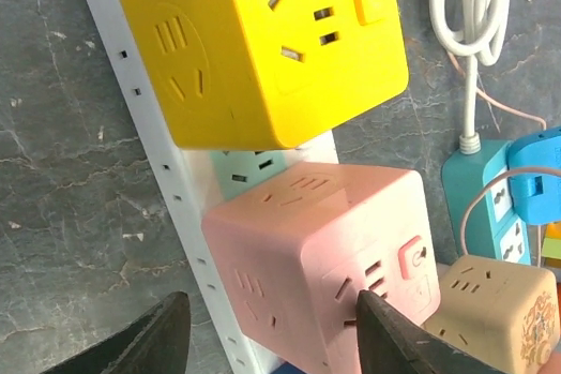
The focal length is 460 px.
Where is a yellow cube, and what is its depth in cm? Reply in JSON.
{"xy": [274, 61], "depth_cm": 11.5}
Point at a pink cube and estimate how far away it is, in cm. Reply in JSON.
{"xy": [318, 238], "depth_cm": 13.6}
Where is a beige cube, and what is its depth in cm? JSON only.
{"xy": [495, 318], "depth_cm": 24.5}
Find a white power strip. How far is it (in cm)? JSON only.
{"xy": [183, 168], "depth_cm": 17.0}
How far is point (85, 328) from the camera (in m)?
0.18
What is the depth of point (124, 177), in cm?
18.5
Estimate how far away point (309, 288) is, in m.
0.14
